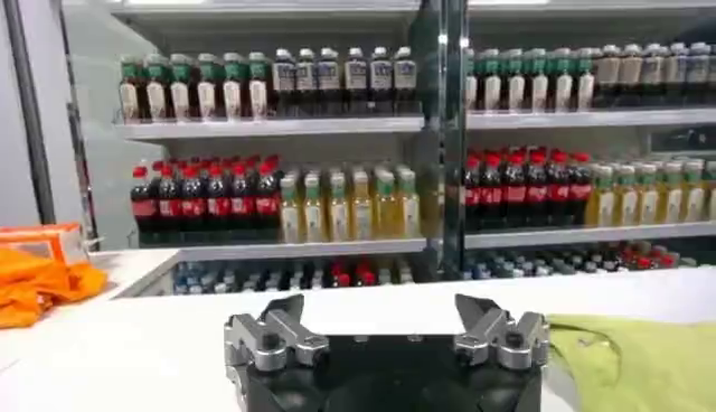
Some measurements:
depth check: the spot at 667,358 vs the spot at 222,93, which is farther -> spot at 222,93
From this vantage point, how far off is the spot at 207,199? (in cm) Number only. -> 107.4
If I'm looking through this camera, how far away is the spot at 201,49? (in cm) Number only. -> 130.2
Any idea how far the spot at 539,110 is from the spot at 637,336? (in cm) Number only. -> 91.0
